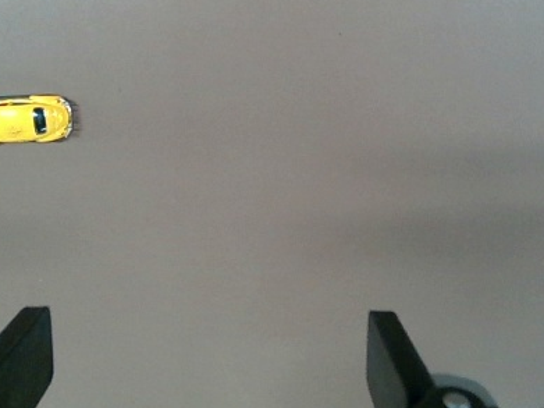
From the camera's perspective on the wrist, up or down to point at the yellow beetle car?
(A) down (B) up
B
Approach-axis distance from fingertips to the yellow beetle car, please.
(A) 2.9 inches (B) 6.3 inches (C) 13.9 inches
C
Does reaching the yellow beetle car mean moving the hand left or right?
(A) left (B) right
A
